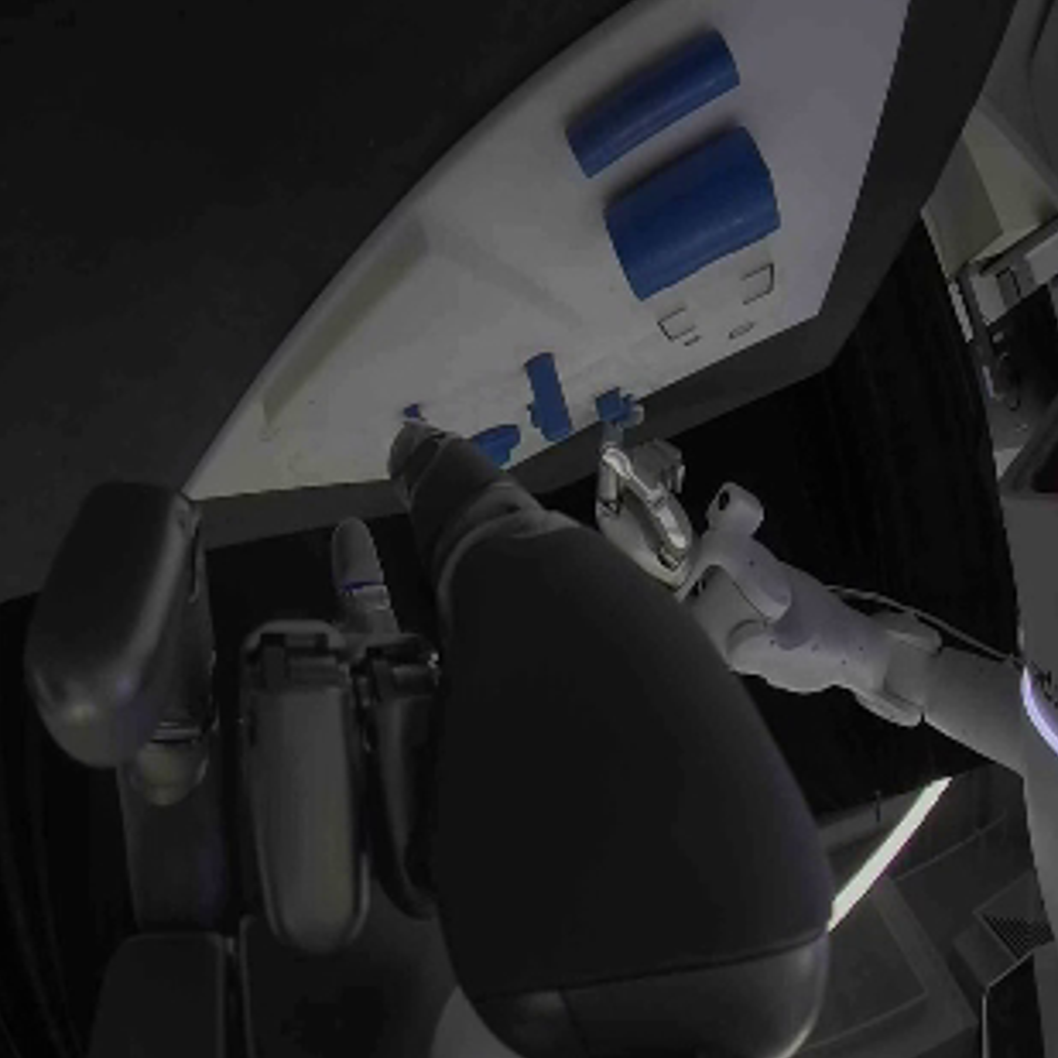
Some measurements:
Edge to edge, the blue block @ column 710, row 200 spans 3.1 centimetres.
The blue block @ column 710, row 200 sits 12.6 centimetres from the camera.
